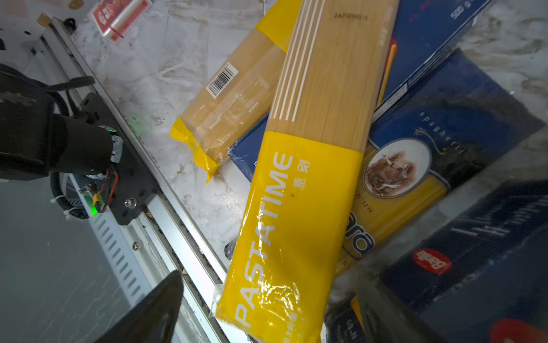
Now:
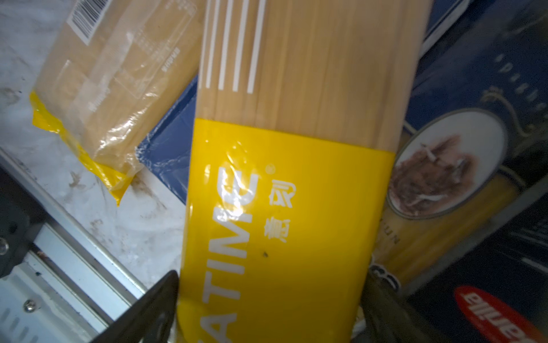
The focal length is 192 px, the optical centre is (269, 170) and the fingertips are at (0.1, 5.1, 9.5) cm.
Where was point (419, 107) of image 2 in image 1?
[380, 136]
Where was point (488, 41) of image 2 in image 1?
[416, 106]
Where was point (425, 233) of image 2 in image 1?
[389, 208]
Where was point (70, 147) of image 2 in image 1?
[191, 147]
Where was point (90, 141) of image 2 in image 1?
[205, 144]
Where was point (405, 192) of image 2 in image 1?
[375, 181]
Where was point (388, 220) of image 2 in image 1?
[365, 197]
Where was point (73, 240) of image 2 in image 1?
[171, 207]
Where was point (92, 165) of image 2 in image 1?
[202, 156]
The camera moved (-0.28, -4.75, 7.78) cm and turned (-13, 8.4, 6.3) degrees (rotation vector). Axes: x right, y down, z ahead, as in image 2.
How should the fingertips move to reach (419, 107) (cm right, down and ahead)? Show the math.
Same point in image 1: (380, 136)
Lens distortion: small
With the camera's turn undone = (380, 136) rotated by (13, -8.4, -6.3) degrees = (345, 82)
Parallax in x = 345 - 419 = -74 px
Pixels from centre = 345 - 269 = 76 px
Depth = (focal length * move right - pixels from centre * move ahead) / parallax = (192 * (-0.28) - 76 * 7.78) / (-74) = (-53.76 - 591.28) / (-74) = -645.04 / (-74) = 8.7 cm
Right of the camera: about 6.8 cm
Down from the camera: about -2.7 cm
Offset = (right, down, depth) - fingertips = (6.8, -2.7, 8.7) - (0.1, 5.1, 9.5) = (6.7, -7.8, -0.8) cm
Between the fingers? no
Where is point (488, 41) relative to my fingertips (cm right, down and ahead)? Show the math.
Same point in image 1: (416, 106)
Lens distortion: small
With the camera's turn undone = (416, 106) rotated by (13, -8.4, -6.3) degrees = (379, 47)
Parallax in x = 379 - 488 = -109 px
Pixels from centre = 379 - 269 = 110 px
Depth = (focal length * move right - pixels from centre * move ahead) / parallax = (192 * (-0.28) - 110 * 7.78) / (-109) = (-53.76 - 855.8) / (-109) = -909.56 / (-109) = 8.3 cm
Right of the camera: about 9.4 cm
Down from the camera: about -5.2 cm
Offset = (right, down, depth) - fingertips = (9.4, -5.2, 8.3) - (0.1, 5.1, 9.5) = (9.3, -10.3, -1.2) cm
Between the fingers? no
